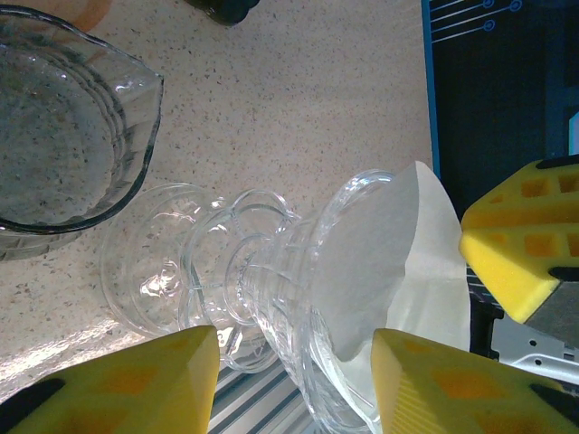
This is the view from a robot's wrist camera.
How long would a straight line from the surface at (334, 215) to the surface at (404, 247) be? [centimetres] Round it. Just the number. Answer: 3
In this image, which is closer: the surface at (141, 322) or the surface at (357, 109)? Answer: surface at (141, 322)
Pick the nearer of the surface at (56, 304) and the surface at (404, 247). Answer: surface at (404, 247)
Looking at this photo, what's the depth of the surface at (334, 215)? [centimetres] Round it. Just the number. Answer: 13
what is distance of the surface at (419, 339) to the camera
[centimetres] Round it. Just the number. Answer: 8
